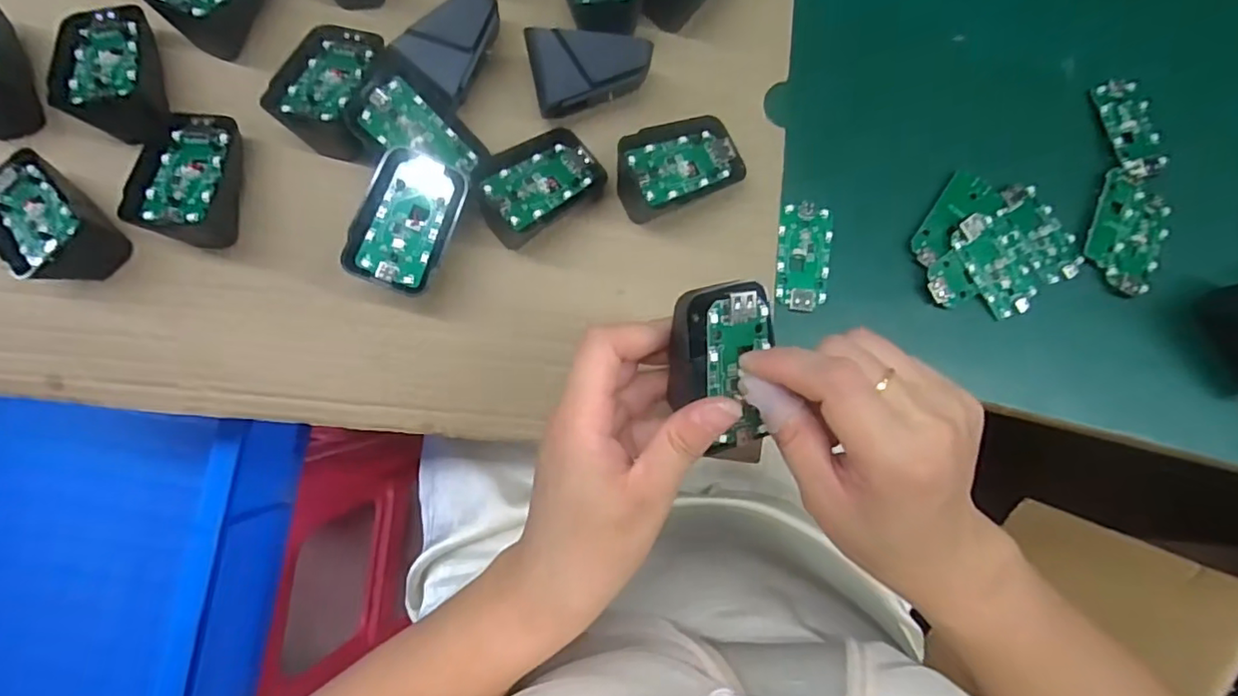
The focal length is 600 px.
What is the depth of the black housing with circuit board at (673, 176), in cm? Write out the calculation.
Opposite edges: (617, 192), (733, 141)
True span ≈ 7.0 cm
Apparent span = √((733 - 617)² + (192 - 141)²) = 127 px
Depth = focal length × true span / apparent span = 600 × 7.0 / 127 = 33.1 cm
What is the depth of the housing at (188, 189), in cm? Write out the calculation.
Opposite edges: (192, 114), (192, 246)
True span ≈ 7.1 cm
Apparent span = 246 - 114 = 132 px
Depth = focal length × true span / apparent span = 600 × 7.1 / 132 = 32.3 cm
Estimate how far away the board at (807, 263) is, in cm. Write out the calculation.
Opposite edges: (809, 202), (798, 312)
True span ≈ 6.5 cm
Apparent span = √((809 - 798)² + (312 - 202)²) = 111 px
Depth = focal length × true span / apparent span = 600 × 6.5 / 111 = 35.1 cm
